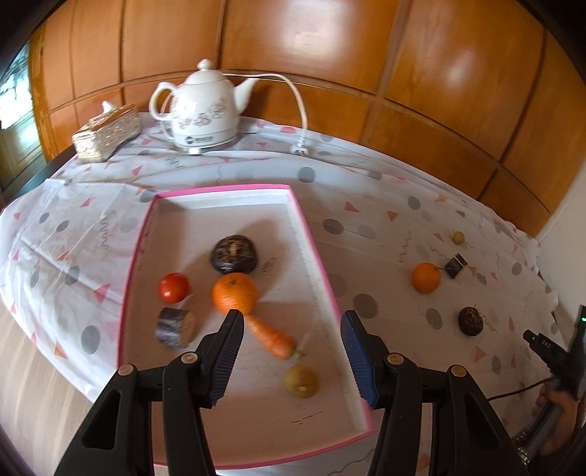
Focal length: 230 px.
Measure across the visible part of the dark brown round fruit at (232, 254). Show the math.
Real span ≈ 4.6 cm
Edge pixels: (211, 255), (256, 253)
Apparent span = √((256 − 211)² + (255 − 253)²) = 45 px
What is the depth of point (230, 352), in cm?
8.8
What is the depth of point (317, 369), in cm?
17.7
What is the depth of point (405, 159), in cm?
46.9
